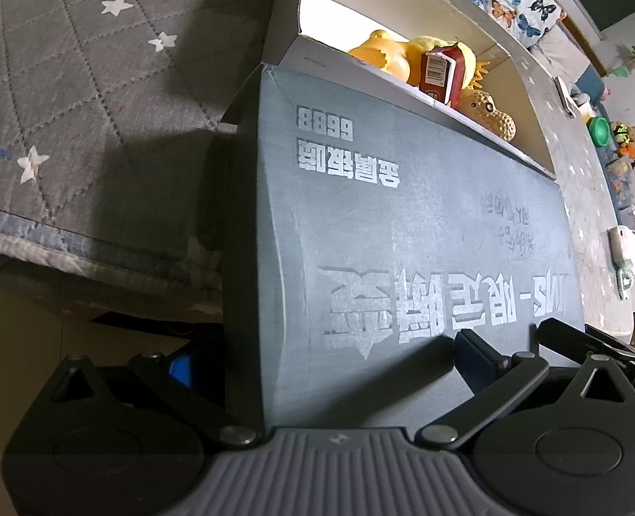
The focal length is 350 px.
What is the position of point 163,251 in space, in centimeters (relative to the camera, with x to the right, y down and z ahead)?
(-7.5, -0.3, 15.8)

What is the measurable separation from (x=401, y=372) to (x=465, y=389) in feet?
0.137

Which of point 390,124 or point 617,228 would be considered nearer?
point 390,124

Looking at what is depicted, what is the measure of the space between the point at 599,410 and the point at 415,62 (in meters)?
0.268

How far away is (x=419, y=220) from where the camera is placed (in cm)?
13.9

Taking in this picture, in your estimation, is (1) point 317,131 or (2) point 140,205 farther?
(2) point 140,205

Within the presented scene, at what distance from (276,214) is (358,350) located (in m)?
0.053

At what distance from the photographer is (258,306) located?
10.0 cm

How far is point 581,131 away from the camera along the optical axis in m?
0.679

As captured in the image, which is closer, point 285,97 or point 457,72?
point 285,97

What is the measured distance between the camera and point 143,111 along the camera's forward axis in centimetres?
16.7

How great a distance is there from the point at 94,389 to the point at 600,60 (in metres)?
4.130

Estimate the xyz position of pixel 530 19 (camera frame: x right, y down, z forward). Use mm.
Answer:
(1339, -1535, 1506)

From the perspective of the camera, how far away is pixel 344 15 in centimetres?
27.6

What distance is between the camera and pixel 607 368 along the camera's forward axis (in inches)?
2.64

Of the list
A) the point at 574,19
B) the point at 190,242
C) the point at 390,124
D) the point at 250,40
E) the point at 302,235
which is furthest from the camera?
the point at 574,19

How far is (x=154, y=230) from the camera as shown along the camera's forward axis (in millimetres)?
158

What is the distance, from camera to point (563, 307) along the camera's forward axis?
0.203m

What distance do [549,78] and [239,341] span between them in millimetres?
970

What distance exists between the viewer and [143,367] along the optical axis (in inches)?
3.34

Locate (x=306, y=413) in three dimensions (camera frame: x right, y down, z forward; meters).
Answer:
(-0.004, 0.049, 0.101)

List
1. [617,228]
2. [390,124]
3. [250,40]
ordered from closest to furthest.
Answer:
[390,124] → [250,40] → [617,228]

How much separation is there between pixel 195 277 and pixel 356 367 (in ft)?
0.302
